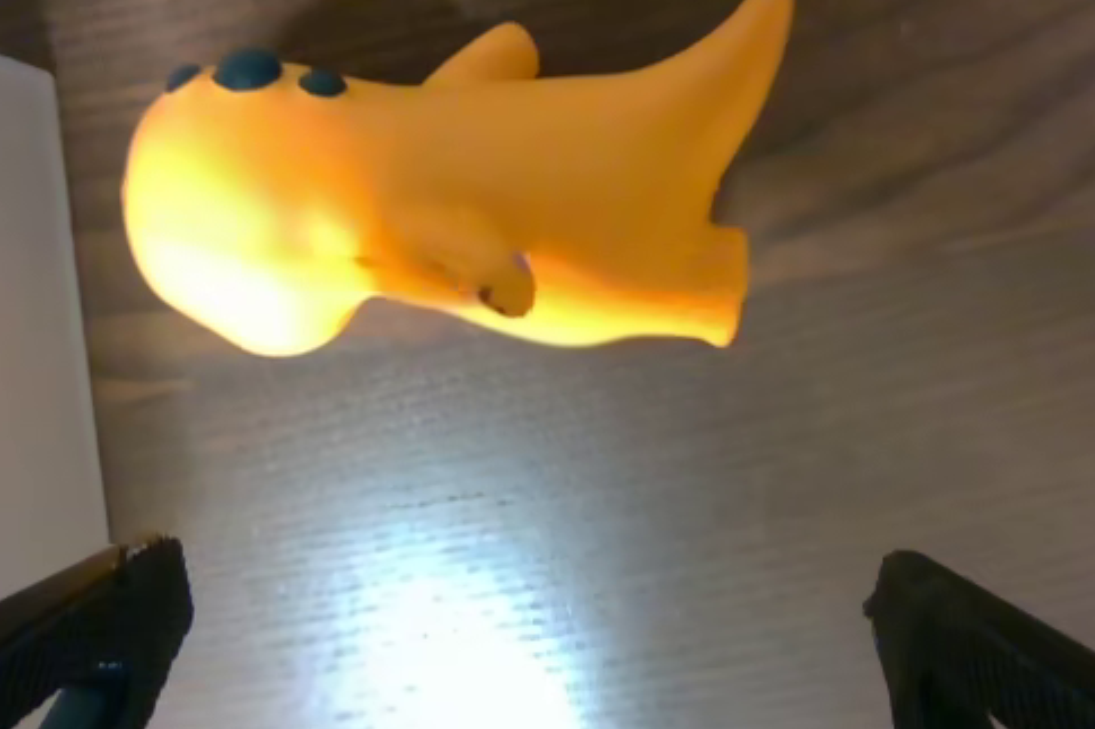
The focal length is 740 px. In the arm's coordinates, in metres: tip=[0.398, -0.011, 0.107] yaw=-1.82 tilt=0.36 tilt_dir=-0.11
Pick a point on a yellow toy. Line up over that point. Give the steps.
Yellow toy: at (488, 192)
Going straight down, the gripper lands at: (546, 424)
Gap right in the image ≈ -0.011 m
Gap up in the image ≈ 0.058 m
Image right, in the arm's axes = (cos(yaw), sin(yaw)) = (cos(-1.82), sin(-1.82)) = (-0.247, -0.969)
Image up, in the arm's axes = (-sin(yaw), cos(yaw)) = (0.969, -0.247)
Move = gap right × image right + gap up × image up = -0.011 × (-0.247, -0.969) + 0.058 × (0.969, -0.247) = (0.059, -0.004) m
Goal = tip + move = (0.398, -0.011) + (0.059, -0.004) = (0.457, -0.015) m
Distance to move = √(0.059² + (-0.004)²) = 0.059 m
Lined up to begin with (within 0.02 m)? 0.059 ≥ 0.02, so no
